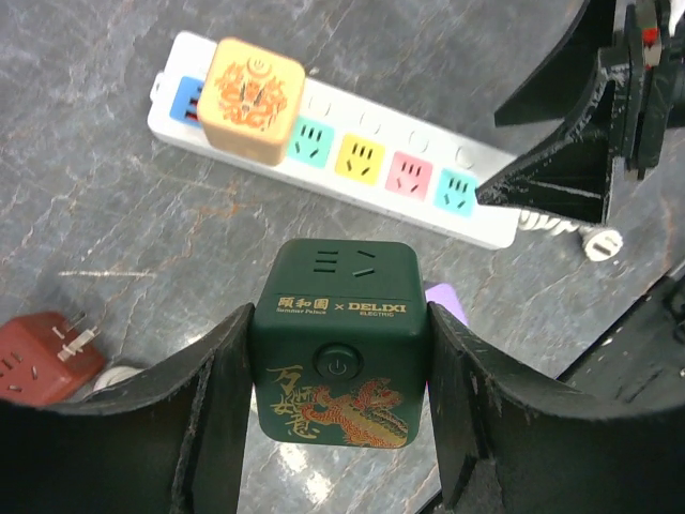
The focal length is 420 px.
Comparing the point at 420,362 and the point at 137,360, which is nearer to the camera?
the point at 420,362

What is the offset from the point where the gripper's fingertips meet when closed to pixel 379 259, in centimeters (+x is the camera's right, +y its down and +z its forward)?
(1.3, -1.8, 0.4)

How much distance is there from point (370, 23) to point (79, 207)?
28.3 centimetres

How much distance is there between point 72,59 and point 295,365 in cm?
32.9

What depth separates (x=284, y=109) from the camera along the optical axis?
0.258m

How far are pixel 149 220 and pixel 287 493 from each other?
243 millimetres

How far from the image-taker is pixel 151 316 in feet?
1.053

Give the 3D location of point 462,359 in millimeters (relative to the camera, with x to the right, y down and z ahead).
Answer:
(26, 23, 95)

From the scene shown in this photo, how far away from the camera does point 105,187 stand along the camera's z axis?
1.043 ft

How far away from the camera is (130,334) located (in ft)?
1.042

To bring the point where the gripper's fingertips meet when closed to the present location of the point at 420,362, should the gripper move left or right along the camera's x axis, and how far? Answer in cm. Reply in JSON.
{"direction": "right", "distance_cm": 2.3}

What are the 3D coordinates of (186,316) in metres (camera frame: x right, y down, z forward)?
(-0.126, 0.045, 0.326)

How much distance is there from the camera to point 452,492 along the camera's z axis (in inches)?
4.06

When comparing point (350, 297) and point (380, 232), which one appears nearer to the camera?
point (350, 297)

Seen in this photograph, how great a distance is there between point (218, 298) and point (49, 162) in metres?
0.161

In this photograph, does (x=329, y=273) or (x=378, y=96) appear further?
(x=378, y=96)

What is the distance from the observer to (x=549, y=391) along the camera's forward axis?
7.4 cm

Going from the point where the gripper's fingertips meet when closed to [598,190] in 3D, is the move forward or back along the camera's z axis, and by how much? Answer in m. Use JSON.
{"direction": "forward", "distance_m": 0.086}

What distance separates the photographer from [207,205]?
33.2 centimetres

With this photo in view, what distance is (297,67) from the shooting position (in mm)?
261

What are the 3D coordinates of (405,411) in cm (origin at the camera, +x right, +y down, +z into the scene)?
(1.8, 4.8, 13.2)

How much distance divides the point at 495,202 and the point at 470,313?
12.5cm

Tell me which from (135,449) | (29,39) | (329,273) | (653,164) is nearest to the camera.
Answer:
(135,449)

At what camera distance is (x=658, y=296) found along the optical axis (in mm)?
412

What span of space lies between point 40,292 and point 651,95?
0.405 meters

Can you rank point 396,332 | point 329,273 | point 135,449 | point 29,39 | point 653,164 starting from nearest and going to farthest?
point 135,449 → point 396,332 → point 329,273 → point 653,164 → point 29,39

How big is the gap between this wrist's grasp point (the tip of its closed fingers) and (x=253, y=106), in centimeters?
16.3
